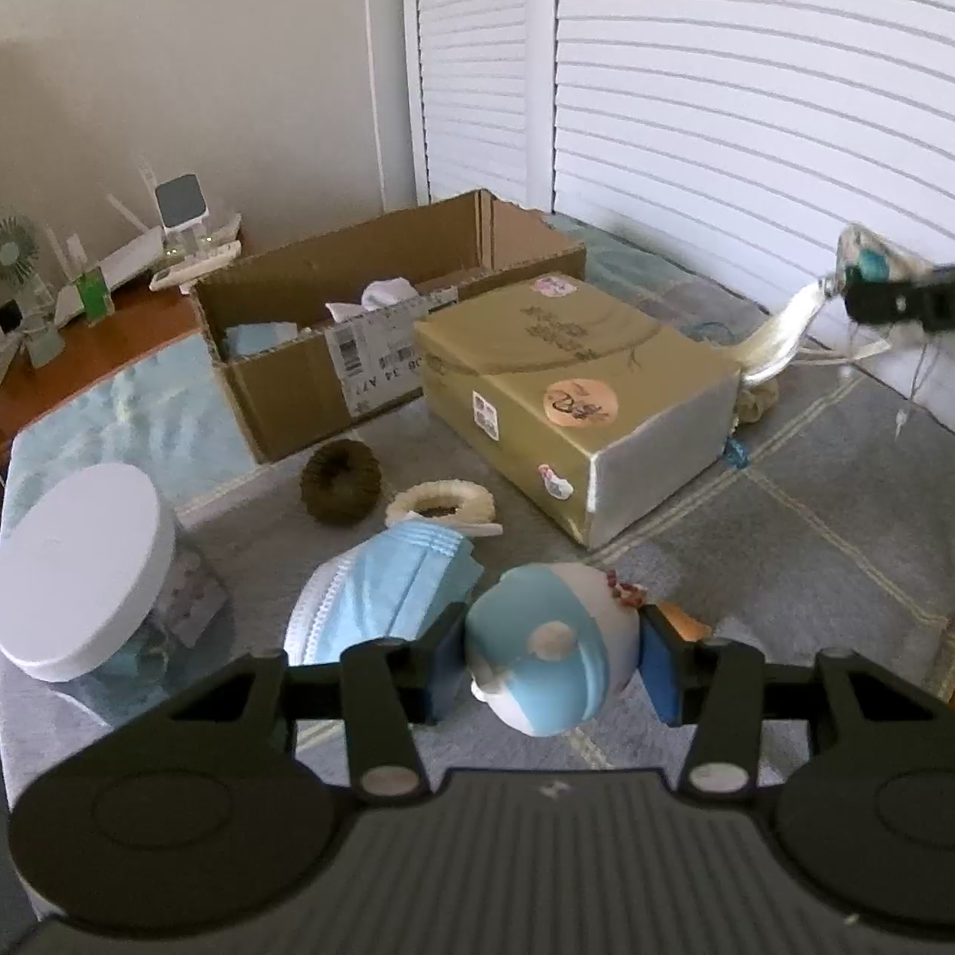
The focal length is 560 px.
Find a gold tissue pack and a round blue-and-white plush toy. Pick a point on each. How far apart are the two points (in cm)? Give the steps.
Gold tissue pack: pixel (576, 400), depth ≈ 22.0 cm
Round blue-and-white plush toy: pixel (554, 648), depth ≈ 12.4 cm
Gap across the image ≈ 7.1 cm
Depth gap = 22.0 − 12.4 = 9.6 cm
Total distance = √(gap across the image² + depth gap²) = √(7.1² + 9.6²) = 11.9 cm
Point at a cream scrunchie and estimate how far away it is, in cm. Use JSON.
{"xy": [441, 498], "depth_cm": 25.2}
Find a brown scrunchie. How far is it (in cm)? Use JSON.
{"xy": [340, 483], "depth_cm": 26.2}
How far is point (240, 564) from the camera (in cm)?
23.6
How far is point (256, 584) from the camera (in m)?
0.23
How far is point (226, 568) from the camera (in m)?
0.23
